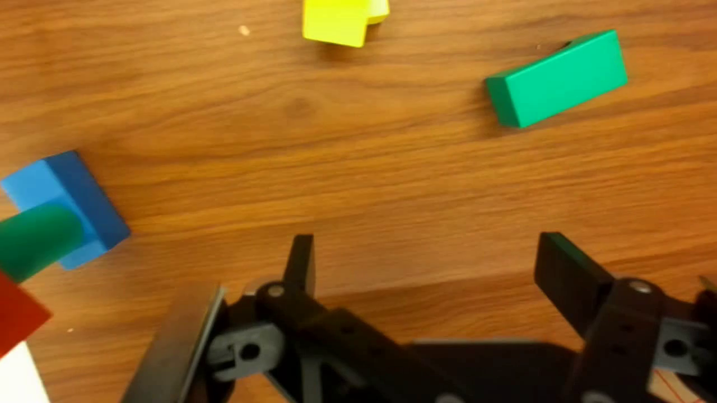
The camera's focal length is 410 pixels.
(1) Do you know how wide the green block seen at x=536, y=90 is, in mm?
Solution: 29
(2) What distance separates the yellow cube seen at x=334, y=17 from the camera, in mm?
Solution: 200
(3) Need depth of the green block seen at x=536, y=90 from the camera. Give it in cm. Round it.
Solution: 21
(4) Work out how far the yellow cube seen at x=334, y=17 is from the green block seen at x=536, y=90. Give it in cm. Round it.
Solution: 11
